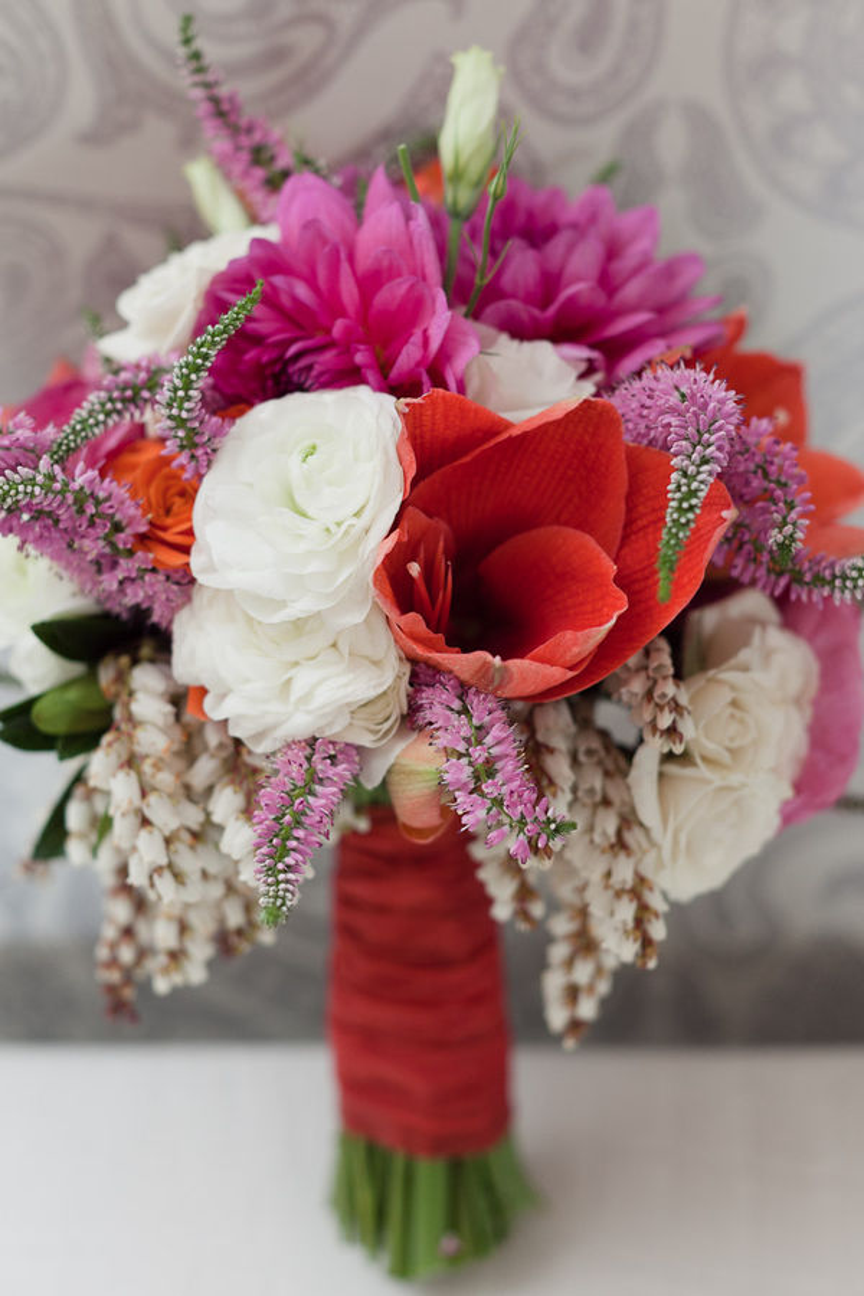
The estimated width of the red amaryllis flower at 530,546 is 9.2 centimeters.
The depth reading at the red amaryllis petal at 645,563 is 50.5 centimeters.
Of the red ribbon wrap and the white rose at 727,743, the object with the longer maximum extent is the red ribbon wrap.
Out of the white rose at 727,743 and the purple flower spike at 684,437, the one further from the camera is the white rose.
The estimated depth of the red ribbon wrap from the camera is 64.9 centimeters.
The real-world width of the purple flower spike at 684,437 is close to 2.8 centimeters.
